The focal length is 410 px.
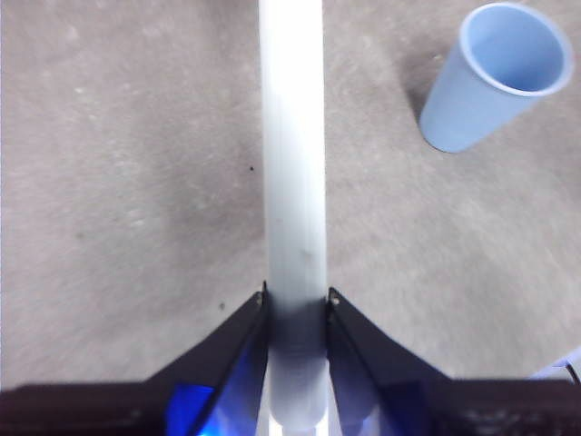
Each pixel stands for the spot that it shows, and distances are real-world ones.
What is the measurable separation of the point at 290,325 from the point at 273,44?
78 millimetres

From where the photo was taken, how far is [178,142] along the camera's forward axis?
361 millimetres

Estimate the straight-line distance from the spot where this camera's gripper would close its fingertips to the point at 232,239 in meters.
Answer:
0.210

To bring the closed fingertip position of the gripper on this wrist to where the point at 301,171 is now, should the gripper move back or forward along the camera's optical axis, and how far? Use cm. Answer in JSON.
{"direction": "back", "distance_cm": 1.9}

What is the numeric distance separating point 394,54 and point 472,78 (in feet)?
0.483

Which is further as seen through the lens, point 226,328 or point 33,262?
point 33,262

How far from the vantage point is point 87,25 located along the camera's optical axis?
39.2 centimetres

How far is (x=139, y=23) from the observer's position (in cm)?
40.0

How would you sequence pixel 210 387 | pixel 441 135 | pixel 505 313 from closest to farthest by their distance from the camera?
pixel 210 387 → pixel 505 313 → pixel 441 135

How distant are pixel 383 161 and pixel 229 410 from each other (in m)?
0.322

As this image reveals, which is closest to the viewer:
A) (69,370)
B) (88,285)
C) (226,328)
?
(226,328)

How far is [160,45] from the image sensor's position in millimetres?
394

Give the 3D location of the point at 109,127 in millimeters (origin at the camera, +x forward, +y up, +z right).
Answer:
(358, 79, -163)

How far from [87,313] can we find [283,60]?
267 millimetres

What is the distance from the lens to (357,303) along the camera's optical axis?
330mm

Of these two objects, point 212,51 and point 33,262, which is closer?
point 33,262

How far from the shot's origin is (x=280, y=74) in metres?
0.113

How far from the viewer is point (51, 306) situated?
0.302 m

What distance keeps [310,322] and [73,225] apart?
0.276 m

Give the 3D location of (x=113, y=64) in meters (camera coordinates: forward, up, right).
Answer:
(0.381, 0.141, -0.168)

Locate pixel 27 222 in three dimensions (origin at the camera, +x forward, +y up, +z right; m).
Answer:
(0.321, -0.003, -0.209)

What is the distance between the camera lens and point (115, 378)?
291 millimetres

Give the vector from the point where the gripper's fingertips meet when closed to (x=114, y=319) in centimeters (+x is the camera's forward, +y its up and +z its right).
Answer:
(17.2, -4.7, -13.4)

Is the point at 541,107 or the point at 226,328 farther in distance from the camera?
the point at 541,107

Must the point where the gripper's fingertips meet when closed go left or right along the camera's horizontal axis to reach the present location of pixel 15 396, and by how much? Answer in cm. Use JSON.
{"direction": "left", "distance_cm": 3.8}

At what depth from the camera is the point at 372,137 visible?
38.7 centimetres

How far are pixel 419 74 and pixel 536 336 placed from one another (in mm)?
266
